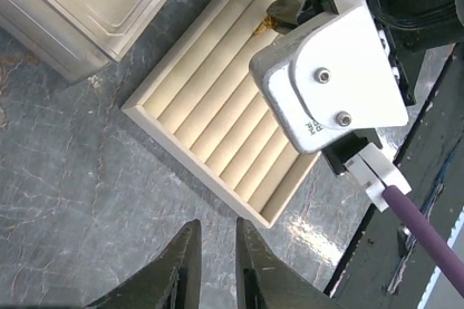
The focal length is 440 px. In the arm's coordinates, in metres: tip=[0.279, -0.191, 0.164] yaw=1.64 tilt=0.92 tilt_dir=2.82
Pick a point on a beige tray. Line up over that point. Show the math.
Beige tray: at (201, 106)
Spot straight below the gripper: (111, 189)
Gap right in the image ≈ 0.060 m
Gap up in the image ≈ 0.056 m
Image right, in the arm's axes = (cos(yaw), sin(yaw)) = (cos(1.64), sin(1.64)) = (-0.069, 0.998)
Image up, in the arm's axes = (-sin(yaw), cos(yaw)) = (-0.998, -0.069)
Move = gap right × image right + gap up × image up = 0.060 × (-0.069, 0.998) + 0.056 × (-0.998, -0.069) = (-0.060, 0.056) m
Target = tip + move = (0.279, -0.191) + (-0.060, 0.056) = (0.219, -0.135) m
Length of the move = √((-0.060)² + 0.056²) = 0.082 m
Already lined up (within 0.02 m)? 0.082 ≥ 0.02, so no
